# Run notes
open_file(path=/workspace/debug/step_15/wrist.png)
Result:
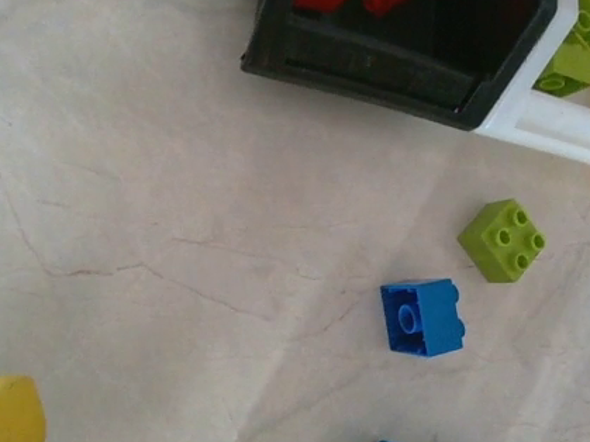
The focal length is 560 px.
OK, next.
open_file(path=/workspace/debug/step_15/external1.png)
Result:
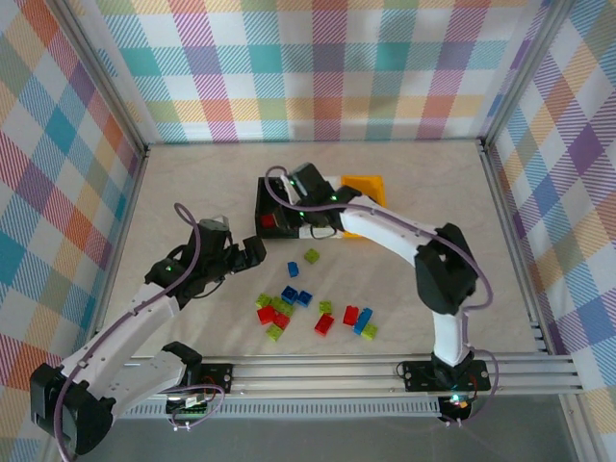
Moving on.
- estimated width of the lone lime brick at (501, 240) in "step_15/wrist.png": 3.5 cm
